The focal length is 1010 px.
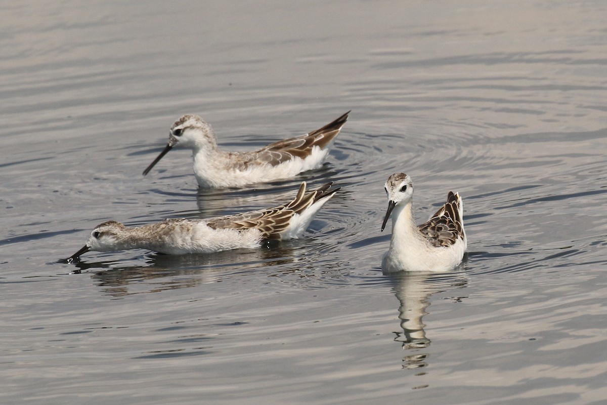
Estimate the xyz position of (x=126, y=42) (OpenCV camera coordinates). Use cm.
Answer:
(-464, -419, 2645)

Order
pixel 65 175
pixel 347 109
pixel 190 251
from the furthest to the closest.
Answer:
pixel 347 109 → pixel 65 175 → pixel 190 251

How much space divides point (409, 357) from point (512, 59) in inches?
604

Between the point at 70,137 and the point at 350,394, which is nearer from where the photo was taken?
the point at 350,394

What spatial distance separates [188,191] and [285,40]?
29.9 ft

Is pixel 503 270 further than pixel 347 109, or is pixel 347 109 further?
pixel 347 109

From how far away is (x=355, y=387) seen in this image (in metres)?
9.18

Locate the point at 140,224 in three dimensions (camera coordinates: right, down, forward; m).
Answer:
(-2.56, 0.35, 15.87)

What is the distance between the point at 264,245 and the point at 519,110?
8067mm

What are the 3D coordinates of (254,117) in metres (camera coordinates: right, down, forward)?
(-1.07, -1.85, 21.89)

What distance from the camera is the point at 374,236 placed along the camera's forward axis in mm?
14172

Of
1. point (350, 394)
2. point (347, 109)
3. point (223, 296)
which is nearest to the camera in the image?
point (350, 394)

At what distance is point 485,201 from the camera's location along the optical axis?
1522 centimetres

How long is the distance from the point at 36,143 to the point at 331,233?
8437 millimetres

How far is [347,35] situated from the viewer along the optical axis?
26297mm

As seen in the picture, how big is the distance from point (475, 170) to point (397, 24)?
10950mm

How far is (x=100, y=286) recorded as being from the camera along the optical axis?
13.0m

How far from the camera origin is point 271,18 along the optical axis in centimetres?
2777

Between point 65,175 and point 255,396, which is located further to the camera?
point 65,175

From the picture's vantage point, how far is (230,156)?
18578 millimetres

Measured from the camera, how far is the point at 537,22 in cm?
2628

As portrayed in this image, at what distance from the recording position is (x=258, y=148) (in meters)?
20.2

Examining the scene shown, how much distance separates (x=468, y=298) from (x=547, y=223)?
3.05 meters
